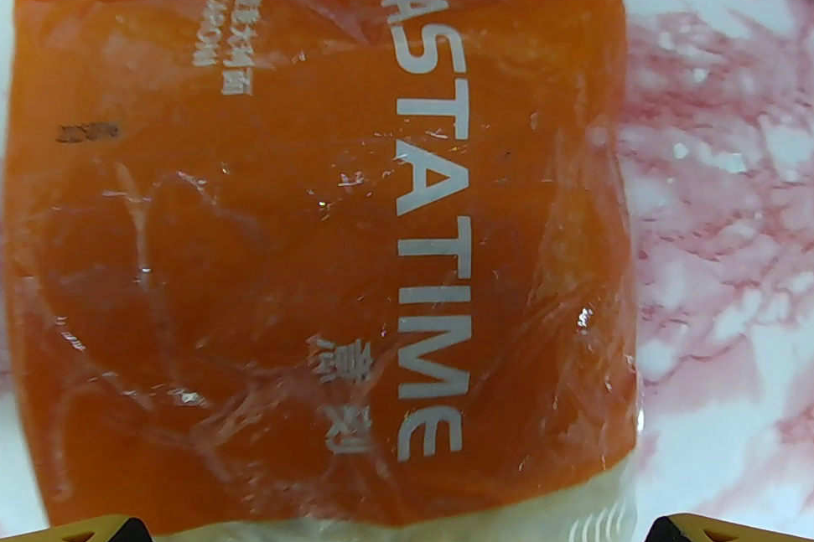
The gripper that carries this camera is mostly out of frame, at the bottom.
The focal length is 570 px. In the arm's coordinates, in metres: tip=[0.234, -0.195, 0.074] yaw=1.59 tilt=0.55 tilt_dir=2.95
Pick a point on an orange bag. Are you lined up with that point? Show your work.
Orange bag: at (315, 214)
Spot straight below the gripper: (349, 493)
Offset right in the picture ≈ -0.008 m
Offset up in the picture ≈ 0.059 m
Picture right, in the arm's axes = (cos(yaw), sin(yaw)) = (cos(1.59), sin(1.59)) = (-0.019, 1.000)
Picture up, in the arm's axes = (-sin(yaw), cos(yaw)) = (-1.000, -0.019)
Move = offset right * picture right + offset up * picture up = -0.008 * (-0.019, 1.000) + 0.059 * (-1.000, -0.019) = (-0.059, -0.009) m
Goal = tip + move = (0.234, -0.195) + (-0.059, -0.009) = (0.175, -0.204) m
Length of the move = sqrt((-0.059)^2 + (-0.009)^2) = 0.060 m
Lined up (within 0.02 m)? 0.060 >= 0.02, so no
